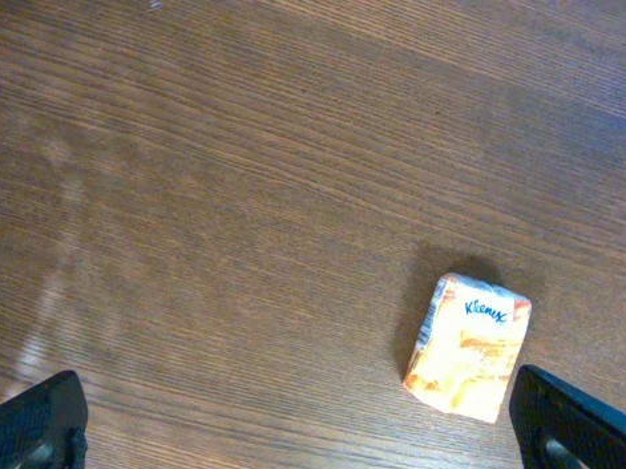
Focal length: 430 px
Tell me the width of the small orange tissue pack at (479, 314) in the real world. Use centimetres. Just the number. 5.4
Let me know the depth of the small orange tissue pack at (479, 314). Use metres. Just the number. 0.248
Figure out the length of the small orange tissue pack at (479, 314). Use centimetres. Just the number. 7.8
